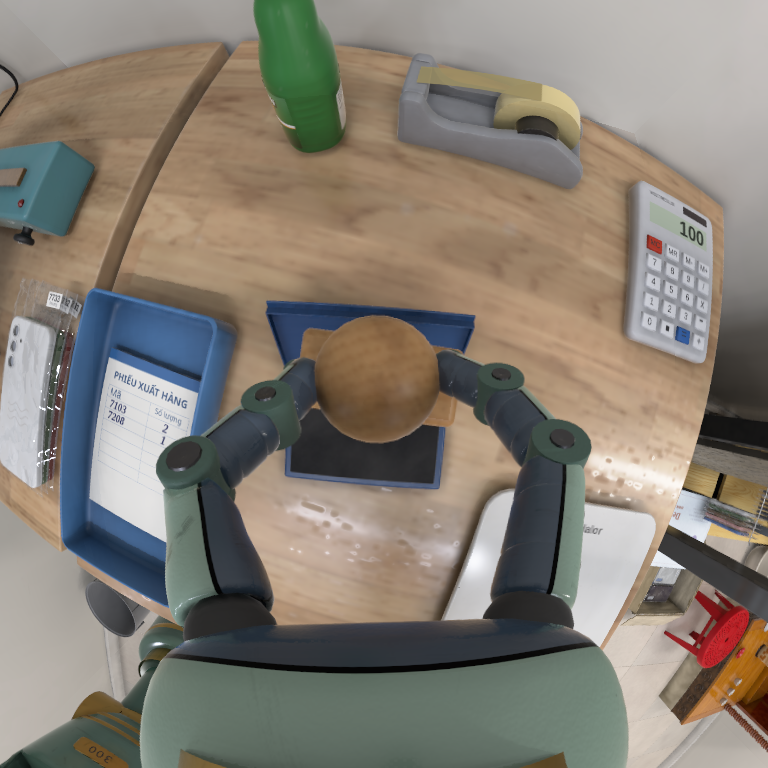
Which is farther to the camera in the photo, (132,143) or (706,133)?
(132,143)

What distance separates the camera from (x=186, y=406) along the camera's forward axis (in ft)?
0.81

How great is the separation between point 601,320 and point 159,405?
350 millimetres

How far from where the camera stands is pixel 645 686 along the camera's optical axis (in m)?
1.16

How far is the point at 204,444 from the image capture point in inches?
2.46

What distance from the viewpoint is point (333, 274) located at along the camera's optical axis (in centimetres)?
25.5

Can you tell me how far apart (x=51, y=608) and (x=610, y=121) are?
1.77 m

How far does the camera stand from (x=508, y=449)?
0.07 m

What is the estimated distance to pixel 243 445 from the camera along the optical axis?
66 millimetres

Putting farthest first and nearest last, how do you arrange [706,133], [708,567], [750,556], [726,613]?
[750,556] → [726,613] → [708,567] → [706,133]

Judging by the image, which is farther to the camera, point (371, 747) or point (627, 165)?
point (627, 165)

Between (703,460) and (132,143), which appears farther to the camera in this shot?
(703,460)

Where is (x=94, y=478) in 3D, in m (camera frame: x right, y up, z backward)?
(-0.254, -0.083, -0.249)

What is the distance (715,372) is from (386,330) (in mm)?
1143

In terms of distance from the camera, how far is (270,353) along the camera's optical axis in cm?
25.7

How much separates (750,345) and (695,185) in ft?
1.68

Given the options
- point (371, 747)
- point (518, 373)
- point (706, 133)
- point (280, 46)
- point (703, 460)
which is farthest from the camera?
point (703, 460)

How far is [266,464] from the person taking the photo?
259mm

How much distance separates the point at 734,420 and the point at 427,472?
0.41 metres

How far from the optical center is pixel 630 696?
116.5cm

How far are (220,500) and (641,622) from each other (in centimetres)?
174.5

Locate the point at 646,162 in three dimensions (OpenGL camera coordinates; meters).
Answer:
(0.256, 0.216, -0.252)

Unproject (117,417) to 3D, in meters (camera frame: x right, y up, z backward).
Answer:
(-0.217, -0.027, -0.247)
